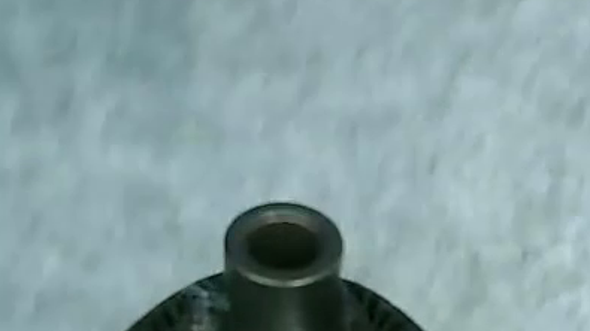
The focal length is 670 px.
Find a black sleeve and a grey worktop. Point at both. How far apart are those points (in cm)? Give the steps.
Black sleeve: at (281, 295), depth ≈ 9.7 cm
Grey worktop: at (544, 109), depth ≈ 16.6 cm
Offset across the image ≈ 6.9 cm
Depth offset = 16.6 − 9.7 = 6.9 cm
Straight-line distance = √(offset across the image² + depth offset²) = √(6.9² + 6.9²) = 9.8 cm
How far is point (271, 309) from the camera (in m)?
0.099
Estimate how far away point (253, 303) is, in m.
0.099
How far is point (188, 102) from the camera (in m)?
0.162
